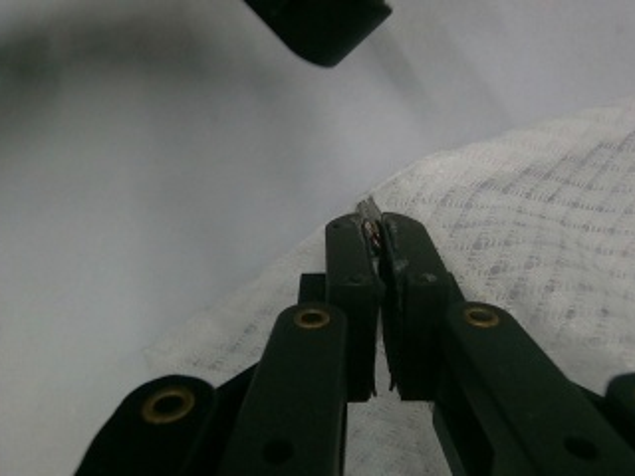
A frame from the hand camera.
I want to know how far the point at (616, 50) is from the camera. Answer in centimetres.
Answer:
14.1 cm
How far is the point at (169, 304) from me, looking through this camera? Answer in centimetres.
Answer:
15.2 cm
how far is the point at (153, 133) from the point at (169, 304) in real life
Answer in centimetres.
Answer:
7.6 cm
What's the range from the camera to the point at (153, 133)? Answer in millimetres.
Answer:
184 mm
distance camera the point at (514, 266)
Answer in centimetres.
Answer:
12.1 cm
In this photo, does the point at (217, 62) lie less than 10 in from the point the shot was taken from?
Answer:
Yes
